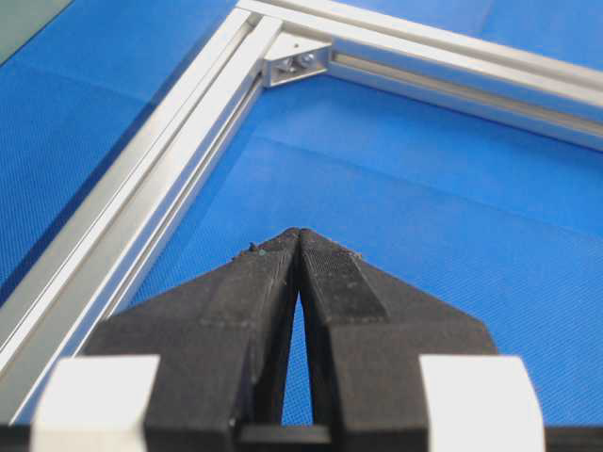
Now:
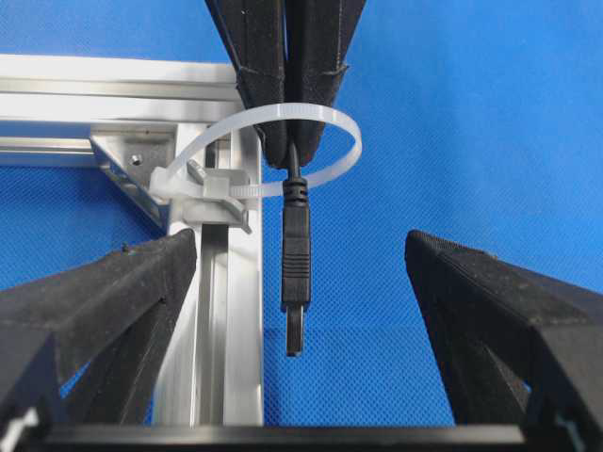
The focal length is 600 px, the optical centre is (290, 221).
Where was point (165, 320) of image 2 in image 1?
on the gripper
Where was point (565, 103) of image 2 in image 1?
out of view
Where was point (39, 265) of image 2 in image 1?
[597, 204]
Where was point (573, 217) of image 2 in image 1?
out of view
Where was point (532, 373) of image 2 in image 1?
on the gripper
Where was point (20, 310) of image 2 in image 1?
on the gripper
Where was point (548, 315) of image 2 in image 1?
on the gripper
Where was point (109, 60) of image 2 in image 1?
out of view
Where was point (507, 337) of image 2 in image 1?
on the gripper
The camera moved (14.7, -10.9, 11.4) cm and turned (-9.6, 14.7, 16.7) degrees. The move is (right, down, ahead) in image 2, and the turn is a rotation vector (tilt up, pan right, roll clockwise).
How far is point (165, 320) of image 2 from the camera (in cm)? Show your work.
Same point in image 1: it moves with the camera, so can't triangulate
Depth ≈ 13.5 cm
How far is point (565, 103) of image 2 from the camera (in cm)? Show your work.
Same point in image 1: out of view, so can't triangulate
Depth ≈ 27.5 cm
